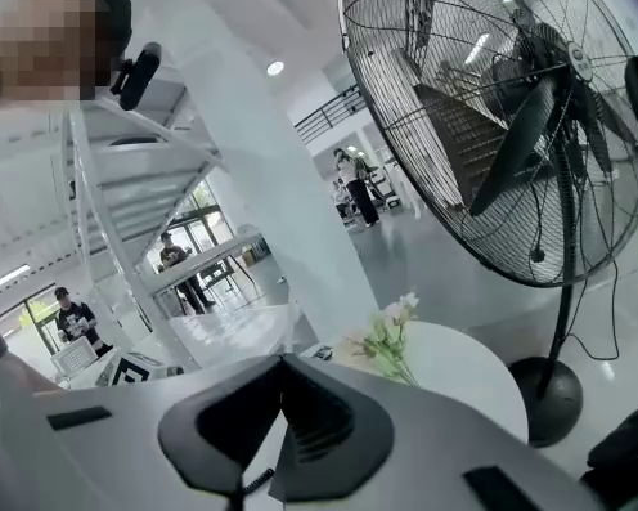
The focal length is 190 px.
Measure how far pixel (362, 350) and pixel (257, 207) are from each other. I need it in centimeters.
My estimate is 54.1 centimeters.
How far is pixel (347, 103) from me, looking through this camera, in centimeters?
That's 478.0 centimeters.
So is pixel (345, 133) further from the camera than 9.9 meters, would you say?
No.
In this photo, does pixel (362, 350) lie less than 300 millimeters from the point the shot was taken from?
No.
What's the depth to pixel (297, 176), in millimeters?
Its depth is about 623 millimeters.
